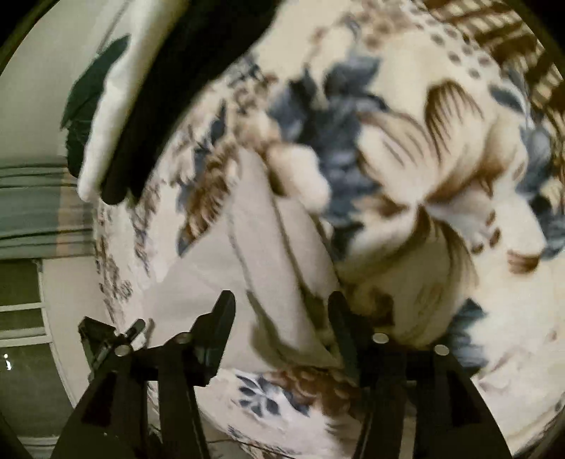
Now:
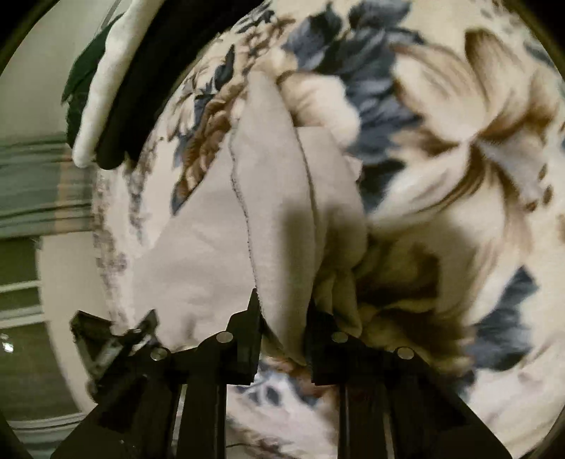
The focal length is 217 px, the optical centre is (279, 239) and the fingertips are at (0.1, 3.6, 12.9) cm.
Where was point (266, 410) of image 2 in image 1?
[267, 420]
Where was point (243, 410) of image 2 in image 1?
[249, 422]
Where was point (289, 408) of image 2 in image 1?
[287, 417]
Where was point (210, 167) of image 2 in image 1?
[212, 223]
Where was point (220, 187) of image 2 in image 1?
[220, 238]
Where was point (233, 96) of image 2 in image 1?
[227, 155]
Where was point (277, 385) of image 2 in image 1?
[276, 398]
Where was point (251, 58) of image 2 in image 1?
[241, 117]
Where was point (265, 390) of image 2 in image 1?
[266, 402]
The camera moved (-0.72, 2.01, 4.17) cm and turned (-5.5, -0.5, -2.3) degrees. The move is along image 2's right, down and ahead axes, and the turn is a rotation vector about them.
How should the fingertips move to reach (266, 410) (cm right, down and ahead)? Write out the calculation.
Match in image 1: (267, 420)
Lens distortion: too large to triangulate
Estimated depth ≈ 18.8 cm
Right of the camera ≈ -1.5 cm
Down from the camera ≈ 19.2 cm
Offset = (right, down, depth) - fingertips = (-1.5, 19.2, 18.8) - (0.1, 3.6, 12.9) = (-1.6, 15.6, 5.9) cm
Would the fingertips close on that exact spot? no
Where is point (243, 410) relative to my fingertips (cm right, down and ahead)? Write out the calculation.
Match in image 1: (249, 422)
Lens distortion: too large to triangulate
Estimated depth ≈ 21.6 cm
Right of the camera ≈ -4.7 cm
Down from the camera ≈ 22.5 cm
Offset = (right, down, depth) - fingertips = (-4.7, 22.5, 21.6) - (0.1, 3.6, 12.9) = (-4.8, 18.9, 8.7) cm
Would the fingertips close on that exact spot? no
